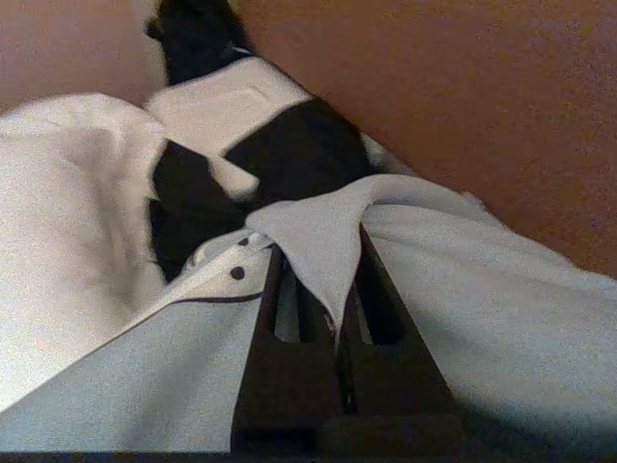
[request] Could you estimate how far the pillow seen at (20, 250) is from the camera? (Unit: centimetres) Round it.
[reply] 63 centimetres
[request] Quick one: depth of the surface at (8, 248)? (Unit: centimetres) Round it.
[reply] 63 centimetres
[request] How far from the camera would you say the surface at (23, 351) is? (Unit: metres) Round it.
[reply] 0.53 metres
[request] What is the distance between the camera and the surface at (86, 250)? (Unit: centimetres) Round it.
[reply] 68 centimetres
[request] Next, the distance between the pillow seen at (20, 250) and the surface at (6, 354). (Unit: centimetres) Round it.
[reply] 18 centimetres
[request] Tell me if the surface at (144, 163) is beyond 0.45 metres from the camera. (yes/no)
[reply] Yes
